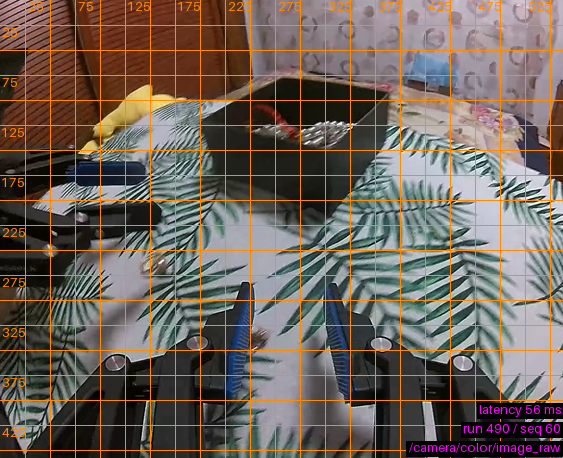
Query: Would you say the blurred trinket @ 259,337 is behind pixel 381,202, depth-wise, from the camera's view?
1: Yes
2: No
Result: 2: No
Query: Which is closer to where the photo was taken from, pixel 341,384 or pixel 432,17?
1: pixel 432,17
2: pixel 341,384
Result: 2: pixel 341,384
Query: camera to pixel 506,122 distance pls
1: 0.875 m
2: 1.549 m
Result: 1: 0.875 m
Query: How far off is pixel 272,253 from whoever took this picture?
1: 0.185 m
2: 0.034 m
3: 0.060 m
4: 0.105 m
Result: 1: 0.185 m
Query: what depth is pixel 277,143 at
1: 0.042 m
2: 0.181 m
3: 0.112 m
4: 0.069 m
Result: 2: 0.181 m
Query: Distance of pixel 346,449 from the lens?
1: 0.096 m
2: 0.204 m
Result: 1: 0.096 m
